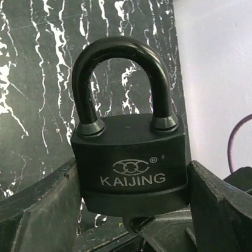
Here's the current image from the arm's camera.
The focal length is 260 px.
Let me know the length of the black padlock at (x=131, y=157).
1. 8cm
2. 13cm
3. 21cm
1
Ignore everything else; how wide is the black padlock at (x=131, y=157)?
1. 8cm
2. 5cm
2
Where along the depth axis is the black padlock at (x=131, y=157), counting from the camera?
1. 23cm
2. 11cm
2
